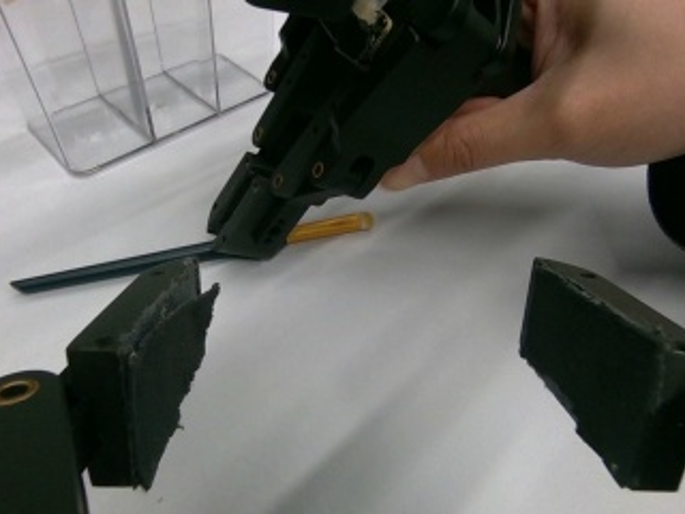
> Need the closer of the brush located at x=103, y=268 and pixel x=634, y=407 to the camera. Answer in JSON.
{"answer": "pixel x=634, y=407"}
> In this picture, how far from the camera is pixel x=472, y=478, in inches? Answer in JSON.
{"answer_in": 6}
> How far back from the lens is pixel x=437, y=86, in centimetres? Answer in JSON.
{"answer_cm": 15}
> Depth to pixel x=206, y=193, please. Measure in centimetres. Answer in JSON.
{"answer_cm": 22}
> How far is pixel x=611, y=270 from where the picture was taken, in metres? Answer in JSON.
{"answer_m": 0.23}
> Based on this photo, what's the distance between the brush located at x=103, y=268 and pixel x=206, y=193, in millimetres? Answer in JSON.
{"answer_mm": 61}
